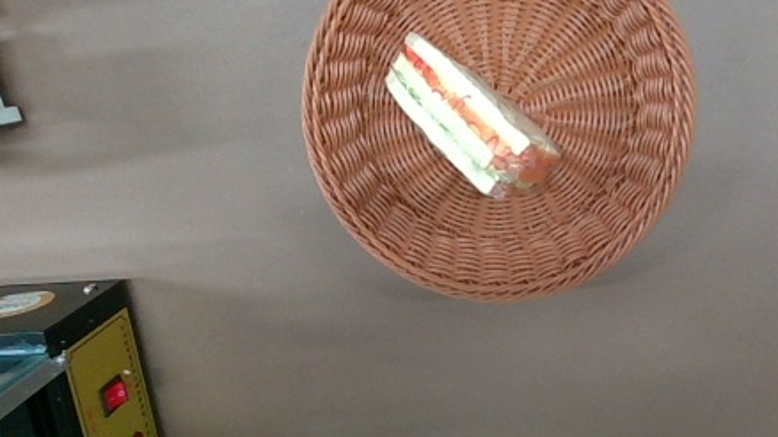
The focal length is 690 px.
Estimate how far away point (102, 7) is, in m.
0.559
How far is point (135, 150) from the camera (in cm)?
59.3
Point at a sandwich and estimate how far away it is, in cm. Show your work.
Pixel: (469, 116)
Opposite edges: (401, 52), (533, 184)
Span in the image = sqrt((533 - 401)^2 + (184 - 52)^2) = 187 px
True span ≈ 13.8 cm
Distance = focal length * true span / span in the image = 690 * 13.8 / 187 = 50.9 cm
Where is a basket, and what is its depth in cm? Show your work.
Pixel: (622, 190)
Opposite edges: (306, 140), (691, 63)
Span in the image = sqrt((691 - 306)^2 + (140 - 63)^2) = 393 px
True span ≈ 29.2 cm
Distance = focal length * true span / span in the image = 690 * 29.2 / 393 = 51.3 cm
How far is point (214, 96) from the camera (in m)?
0.577
